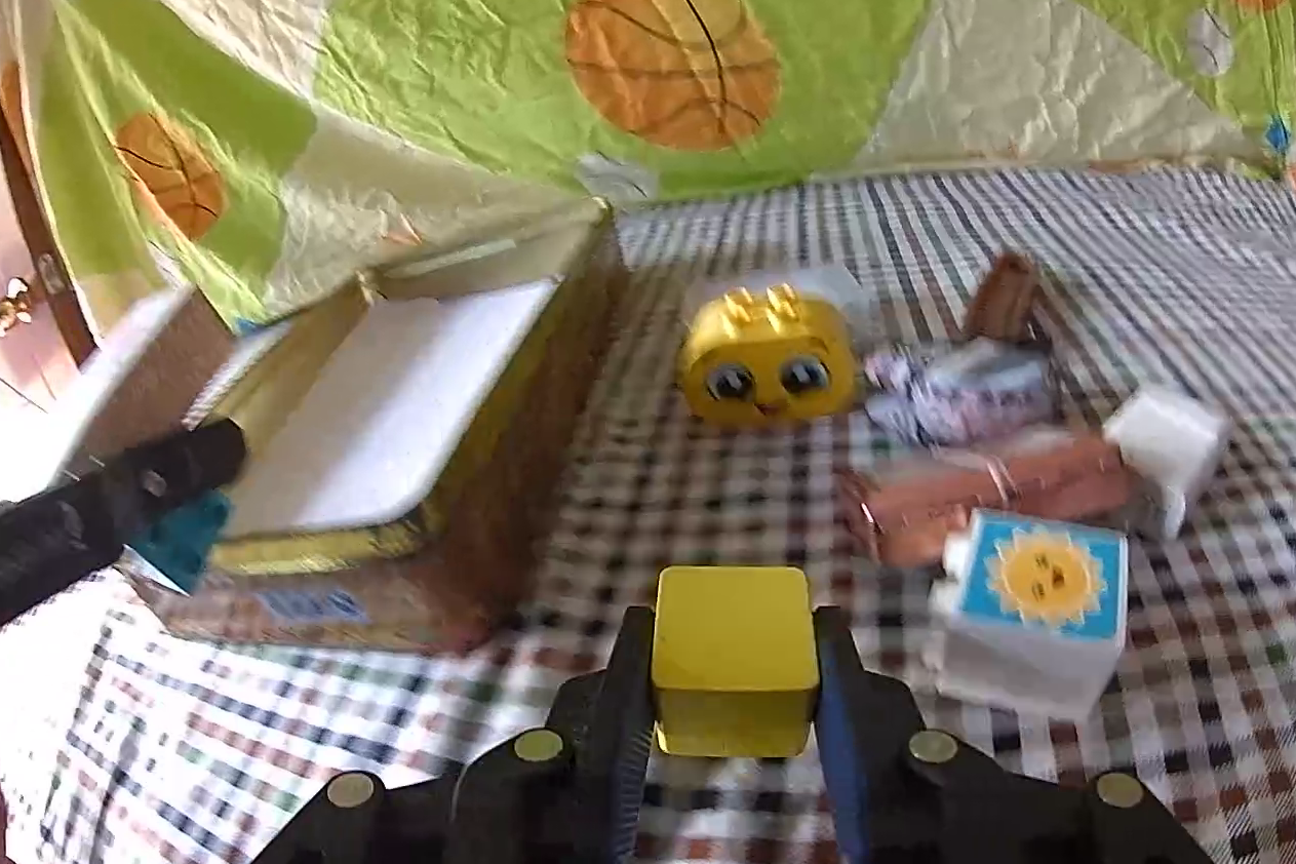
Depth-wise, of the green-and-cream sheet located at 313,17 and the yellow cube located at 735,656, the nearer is the yellow cube.
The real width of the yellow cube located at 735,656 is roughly 1.1 inches.
